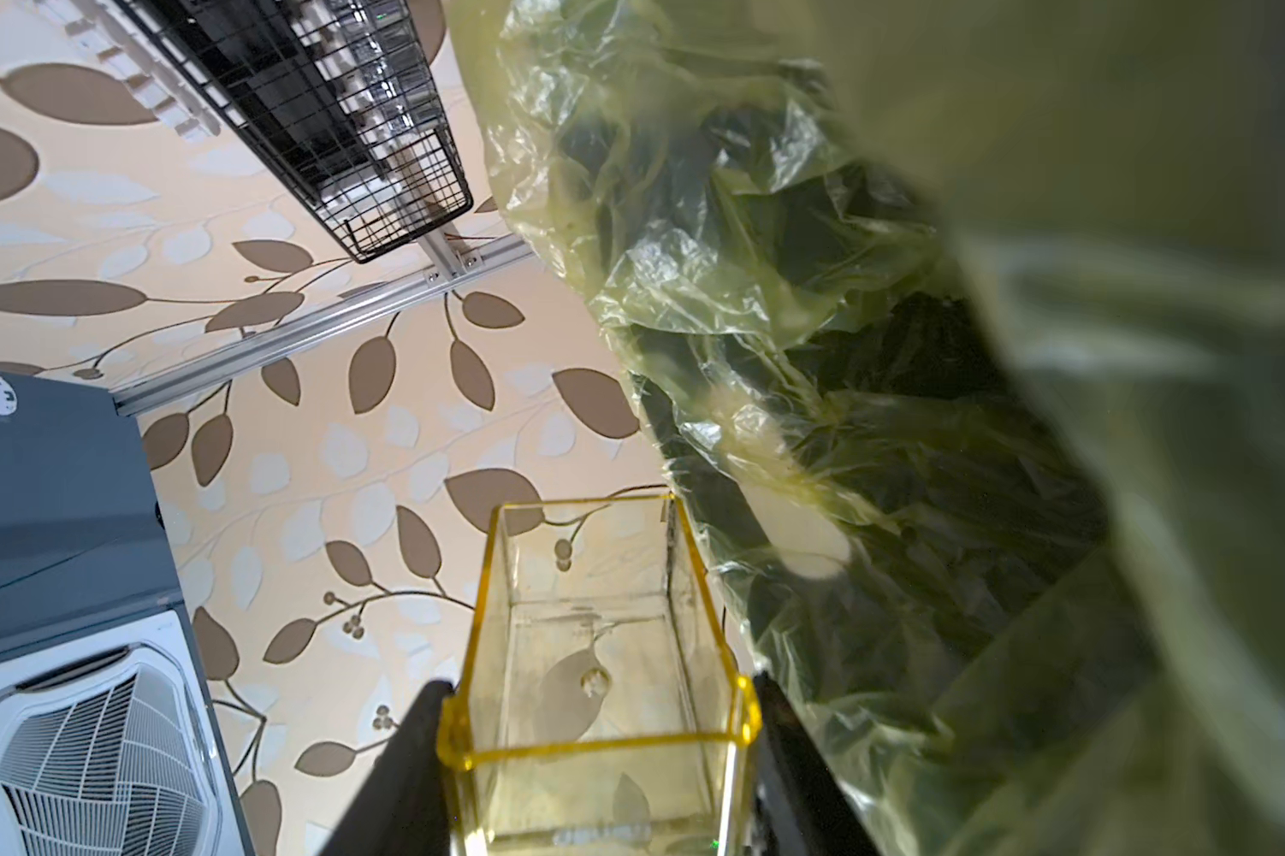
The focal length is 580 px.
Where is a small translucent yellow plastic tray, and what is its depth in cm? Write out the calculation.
Position in the image: (652, 794)
Endpoints: (444, 703), (741, 674)
Size in the image = √((741 - 444)² + (703 - 674)²) = 298 px
Actual size ≈ 4.7 cm
Distance from the camera = focal length · actual size / size in the image = 580 · 4.7 / 298 = 9.1 cm
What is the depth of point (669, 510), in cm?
13.2
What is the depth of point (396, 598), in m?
0.876
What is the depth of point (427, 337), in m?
0.918
